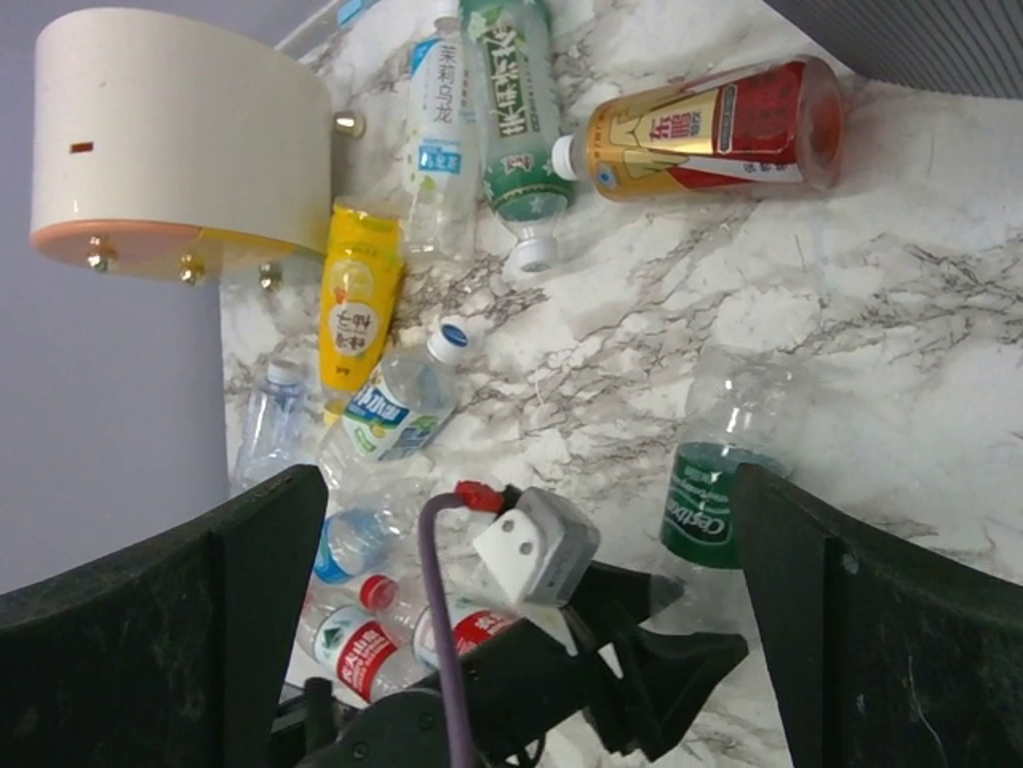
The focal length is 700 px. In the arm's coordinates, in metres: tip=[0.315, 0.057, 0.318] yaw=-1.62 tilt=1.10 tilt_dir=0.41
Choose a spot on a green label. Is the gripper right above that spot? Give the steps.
Green label: pixel (697, 527)
Going straight down, the gripper lands at: (898, 437)
Error right in the picture ~ -0.091 m
Error up in the picture ~ -0.050 m
Picture right, in the arm's axes = (cos(yaw), sin(yaw)) = (cos(-1.62), sin(-1.62)) = (-0.049, -0.999)
Picture up, in the arm's axes = (-sin(yaw), cos(yaw)) = (0.999, -0.049)
Move = error right * picture right + error up * picture up = -0.091 * (-0.049, -0.999) + (-0.050) * (0.999, -0.049) = (-0.045, 0.093) m
Target = tip + move = (0.315, 0.057) + (-0.045, 0.093) = (0.270, 0.150) m
Distance to move = sqrt((-0.045)**2 + 0.093**2) = 0.103 m
Lined up (within 0.02 m)? 0.103 >= 0.02, so no
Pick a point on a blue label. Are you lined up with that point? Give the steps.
Blue label: pixel (438, 160)
Going straight down, the gripper lands at: (898, 437)
Error right in the picture ~ -0.308 m
Error up in the picture ~ 0.214 m
Picture right, in the arm's axes = (cos(yaw), sin(yaw)) = (cos(-1.62), sin(-1.62)) = (-0.049, -0.999)
Picture up, in the arm's axes = (-sin(yaw), cos(yaw)) = (0.999, -0.049)
Move = error right * picture right + error up * picture up = -0.308 * (-0.049, -0.999) + 0.214 * (0.999, -0.049) = (0.229, 0.297) m
Target = tip + move = (0.315, 0.057) + (0.229, 0.297) = (0.544, 0.354) m
Distance to move = sqrt(0.229**2 + 0.297**2) = 0.375 m
Lined up (within 0.02 m)? 0.375 >= 0.02, so no
